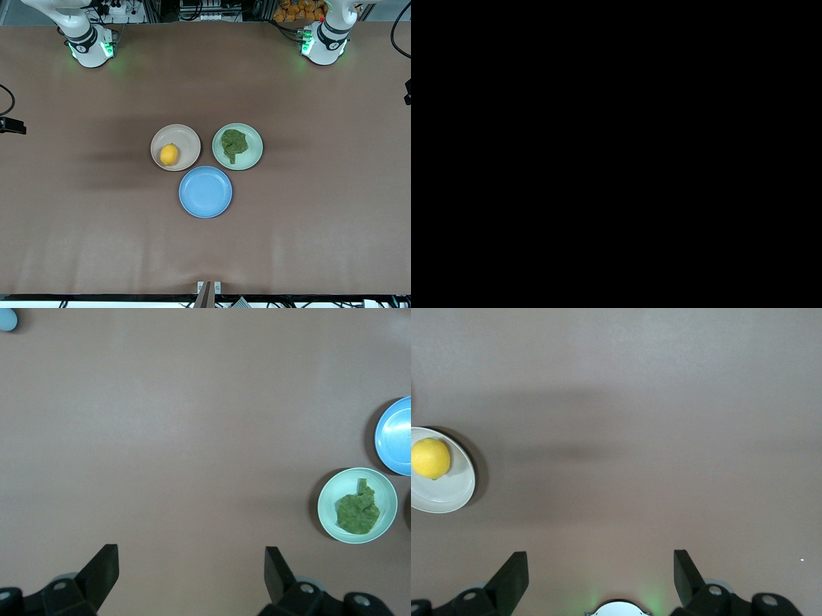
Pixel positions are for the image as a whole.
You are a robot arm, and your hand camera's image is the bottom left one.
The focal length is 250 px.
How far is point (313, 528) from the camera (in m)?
0.661
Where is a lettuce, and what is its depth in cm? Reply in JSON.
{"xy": [357, 511], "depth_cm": 63.2}
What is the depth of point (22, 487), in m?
0.680
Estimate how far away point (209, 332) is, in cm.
62.1
